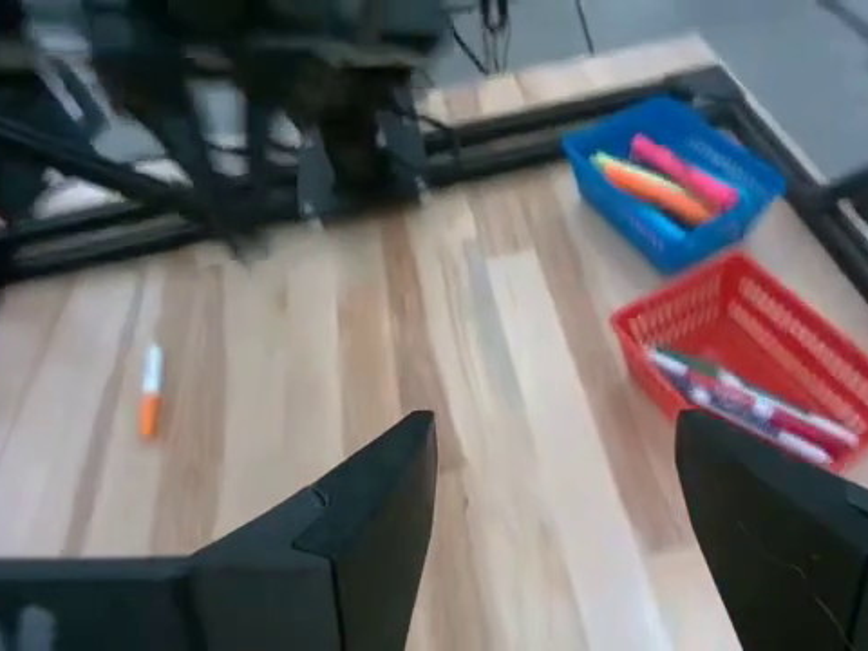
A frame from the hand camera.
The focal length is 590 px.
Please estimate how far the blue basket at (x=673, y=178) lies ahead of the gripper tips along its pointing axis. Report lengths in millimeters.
421 millimeters along the approach axis.

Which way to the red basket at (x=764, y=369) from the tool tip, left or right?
I'd say right.

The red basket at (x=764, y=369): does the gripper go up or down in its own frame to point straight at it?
Move down.

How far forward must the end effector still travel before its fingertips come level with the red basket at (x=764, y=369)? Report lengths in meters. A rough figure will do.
About 0.28 meters, forward only.

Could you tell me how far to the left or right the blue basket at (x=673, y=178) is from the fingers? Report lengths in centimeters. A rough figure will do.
14 centimeters to the right, roughly.

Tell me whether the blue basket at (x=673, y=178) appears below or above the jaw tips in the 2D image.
The blue basket at (x=673, y=178) appears above the jaw tips in the 2D image.

